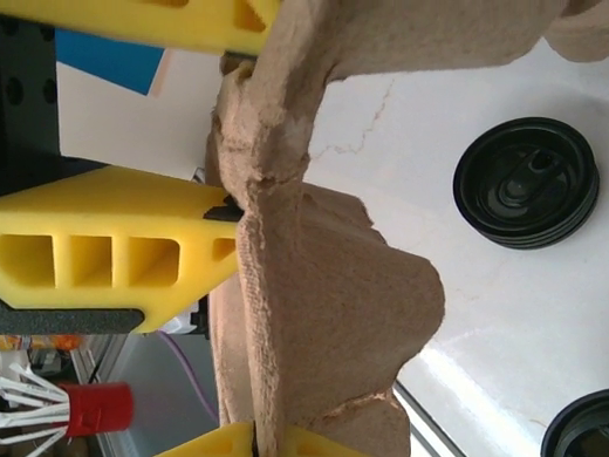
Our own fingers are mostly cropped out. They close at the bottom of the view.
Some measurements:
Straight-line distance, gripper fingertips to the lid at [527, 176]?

roughly 33.5 cm

